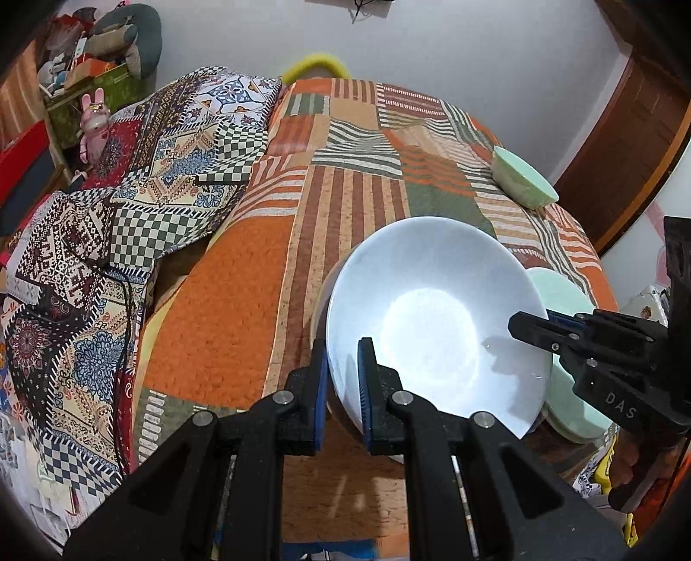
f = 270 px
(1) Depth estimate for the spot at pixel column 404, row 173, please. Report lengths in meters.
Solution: 0.336 meters
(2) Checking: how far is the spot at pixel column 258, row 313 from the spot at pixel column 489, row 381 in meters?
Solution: 0.175 meters
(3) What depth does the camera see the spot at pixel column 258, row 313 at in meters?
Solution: 0.190 meters
